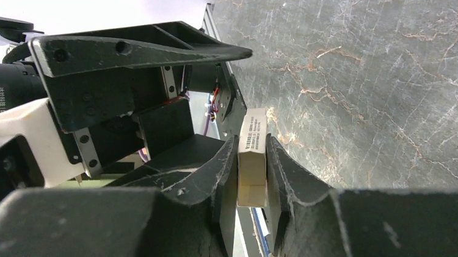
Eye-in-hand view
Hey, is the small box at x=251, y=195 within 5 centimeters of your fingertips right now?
yes
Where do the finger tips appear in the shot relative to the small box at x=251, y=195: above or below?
above
